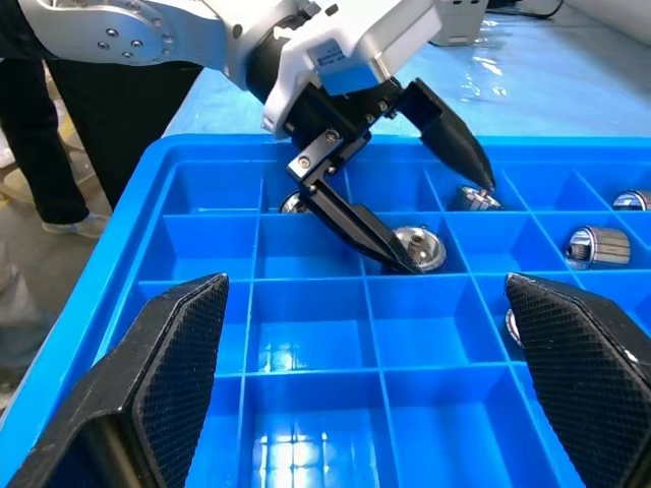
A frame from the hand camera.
Q1. What's the distance to the surface at (246, 180) from the camera position in cm? Just the number.
A1. 24.8

Q2. What's the distance to the surface at (567, 191) from the camera position in cm? Just the number.
A2. 26.1

Q3. What's the distance to the surface at (617, 246) from the camera position in cm? Just the number.
A3. 21.8

Q4. What's the distance to the surface at (510, 279) from the camera position in cm? Just the number.
A4. 10.2

Q5. What's the distance to the surface at (320, 389) from the camera position in cm? Just the number.
A5. 16.3

Q6. What's the distance to the surface at (527, 93) from the camera position in cm? Just the number.
A6. 44.7

